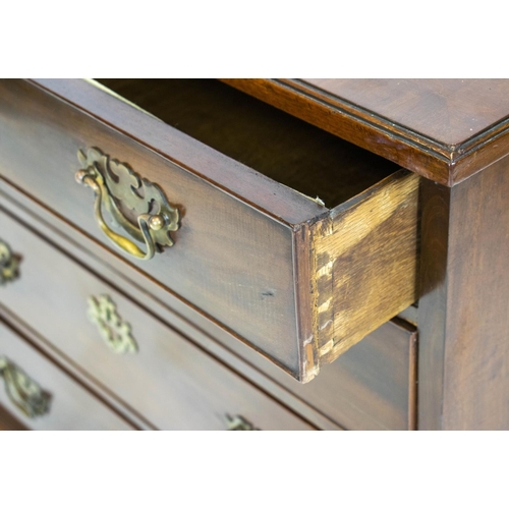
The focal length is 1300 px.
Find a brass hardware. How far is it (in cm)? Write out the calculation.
Pixel: (129, 201)
Endpoints: (80, 151), (166, 245)
Size in pixels = √((166 − 80)² + (245 − 151)²) = 127 px
Physical size ≈ 9.7 cm
Distance = focal length × physical size / size in pixels = 1300 × 9.7 / 127 = 99.3 cm
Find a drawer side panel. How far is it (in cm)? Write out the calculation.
Pixel: (365, 264)
Endpoints: (327, 361), (402, 170)
Size in pixels = √((402 − 327)² + (361 − 170)²) = 205 px
Physical size ≈ 14.6 cm
Distance = focal length × physical size / size in pixels = 1300 × 14.6 / 205 = 92.6 cm
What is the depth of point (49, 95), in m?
1.01
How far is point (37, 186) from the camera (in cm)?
113.4
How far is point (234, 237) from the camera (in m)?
0.91
